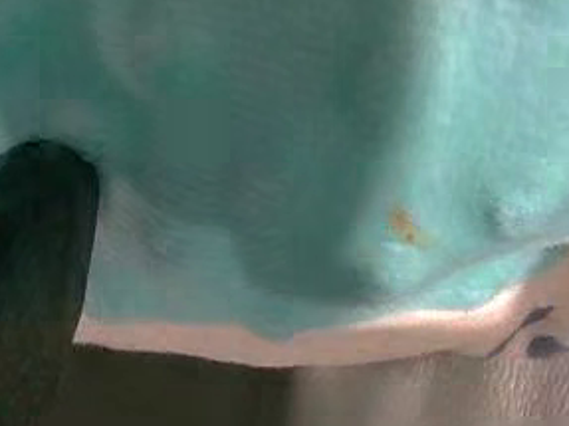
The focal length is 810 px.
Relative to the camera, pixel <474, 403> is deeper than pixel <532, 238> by four inches.
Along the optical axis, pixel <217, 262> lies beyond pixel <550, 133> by one inch.
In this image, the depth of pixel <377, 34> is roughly three inches.
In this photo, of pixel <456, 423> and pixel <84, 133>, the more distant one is pixel <456, 423>.
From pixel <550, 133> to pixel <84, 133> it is two inches.
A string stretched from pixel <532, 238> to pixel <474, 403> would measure four inches.
